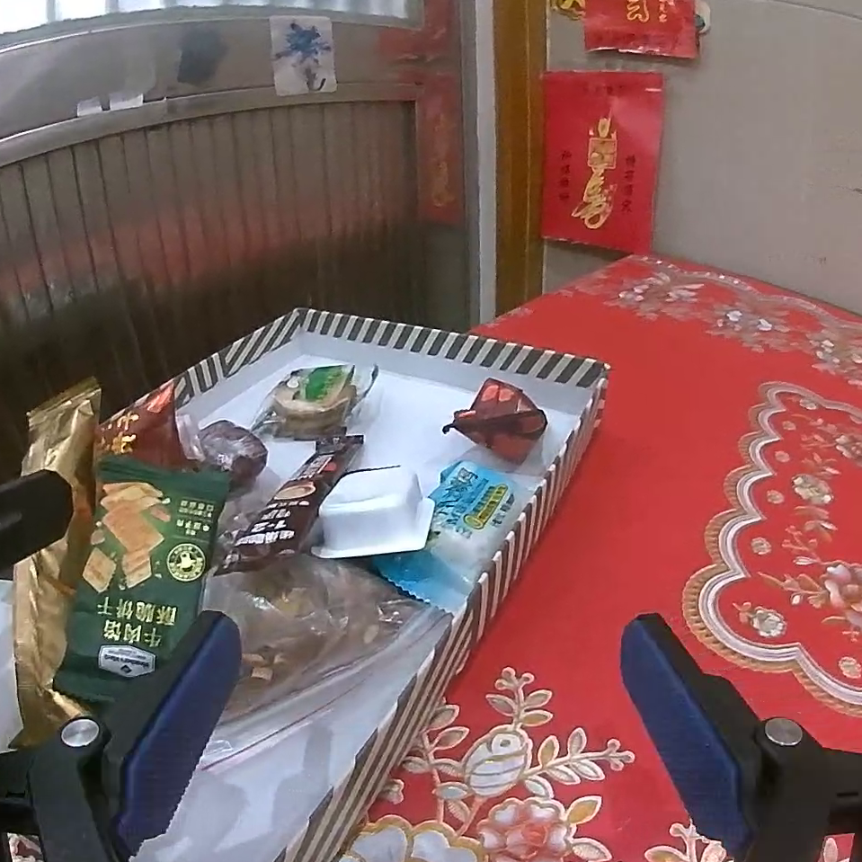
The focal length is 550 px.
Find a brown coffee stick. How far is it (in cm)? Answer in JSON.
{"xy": [292, 510], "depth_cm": 19.0}
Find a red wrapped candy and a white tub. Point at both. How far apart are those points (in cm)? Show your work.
Red wrapped candy: at (503, 421), depth ≈ 25.2 cm
White tub: at (373, 515), depth ≈ 18.8 cm
Offset in the image plane ≈ 6.5 cm
Depth offset = 25.2 - 18.8 = 6.4 cm
Straight-line distance = sqrt(offset in the image plane^2 + depth offset^2) = sqrt(6.5^2 + 6.4^2) = 9.1 cm
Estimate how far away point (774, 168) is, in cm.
50.9
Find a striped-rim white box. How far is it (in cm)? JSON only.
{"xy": [508, 569], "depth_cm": 19.6}
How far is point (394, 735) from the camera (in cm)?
14.1
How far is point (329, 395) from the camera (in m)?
0.300
